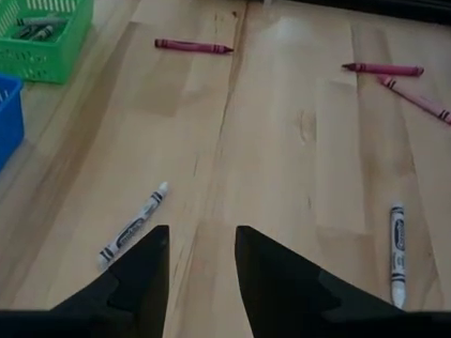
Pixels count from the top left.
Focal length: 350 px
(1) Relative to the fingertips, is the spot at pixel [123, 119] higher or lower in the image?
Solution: higher
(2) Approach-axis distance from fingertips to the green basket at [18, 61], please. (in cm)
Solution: 25.9 cm
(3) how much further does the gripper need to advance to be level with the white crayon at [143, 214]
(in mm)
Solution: 152 mm
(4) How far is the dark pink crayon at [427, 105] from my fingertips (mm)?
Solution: 374 mm
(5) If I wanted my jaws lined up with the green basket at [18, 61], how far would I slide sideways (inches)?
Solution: 6.5 in left
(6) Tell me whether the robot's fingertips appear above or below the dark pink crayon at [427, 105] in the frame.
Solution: below
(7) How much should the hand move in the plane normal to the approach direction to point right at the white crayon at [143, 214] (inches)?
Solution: 1.5 in left and 2.4 in down
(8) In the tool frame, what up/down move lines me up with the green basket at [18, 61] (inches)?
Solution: 2.1 in up
